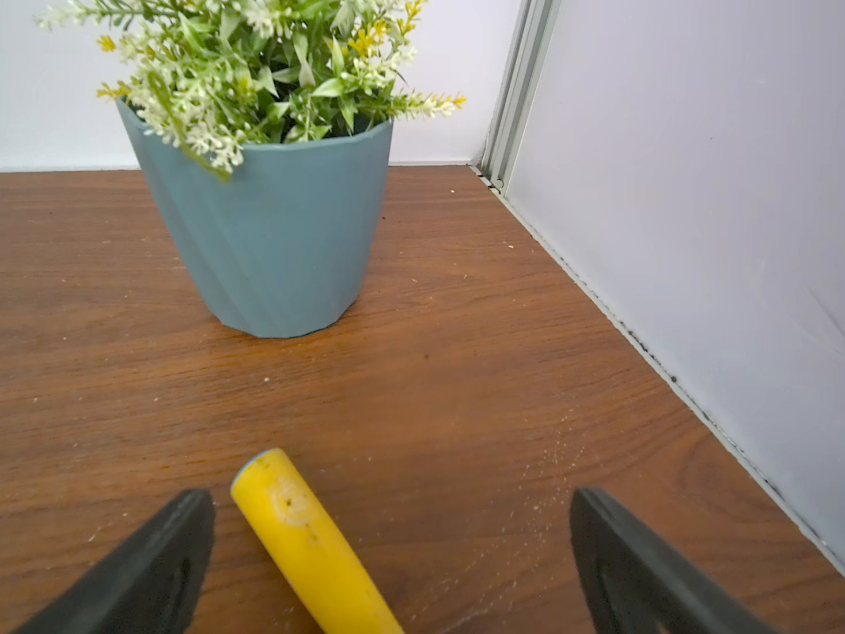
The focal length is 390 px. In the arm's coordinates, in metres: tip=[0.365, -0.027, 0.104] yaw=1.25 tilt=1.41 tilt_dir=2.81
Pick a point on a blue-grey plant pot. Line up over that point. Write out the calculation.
Blue-grey plant pot: pixel (278, 242)
Going straight down, the gripper lands at: (361, 612)
Offset right in the picture ≈ -0.049 m
Offset up in the picture ≈ 0.119 m
Picture right, in the arm's axes = (cos(yaw), sin(yaw)) = (cos(1.25), sin(1.25)) = (0.315, 0.949)
Picture up, in the arm's axes = (-sin(yaw), cos(yaw)) = (-0.949, 0.315)
Move = offset right × picture right + offset up × picture up = -0.049 × (0.315, 0.949) + 0.119 × (-0.949, 0.315) = (-0.128, -0.009) m
New position = tip + move = (0.365, -0.027) + (-0.128, -0.009) = (0.237, -0.036) m
Length of the move = √((-0.128)² + (-0.009)²) = 0.128 m
Lined up already (within 0.02 m)? 0.128 ≥ 0.02, so no
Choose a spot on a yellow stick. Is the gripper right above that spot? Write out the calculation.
Yellow stick: pixel (302, 536)
Going straight down, the gripper lands at: (361, 612)
Offset right in the picture ≈ -0.023 m
Offset up in the picture ≈ 0.020 m
Picture right, in the arm's axes = (cos(yaw), sin(yaw)) = (cos(1.25), sin(1.25)) = (0.315, 0.949)
Picture up, in the arm's axes = (-sin(yaw), cos(yaw)) = (-0.949, 0.315)
Move = offset right × picture right + offset up × picture up = -0.023 × (0.315, 0.949) + 0.020 × (-0.949, 0.315) = (-0.026, -0.016) m
New position = tip + move = (0.365, -0.027) + (-0.026, -0.016) = (0.339, -0.043) m
Length of the move = √((-0.026)² + (-0.016)²) = 0.031 m
Lined up (within 0.02 m)? 0.031 ≥ 0.02, so no
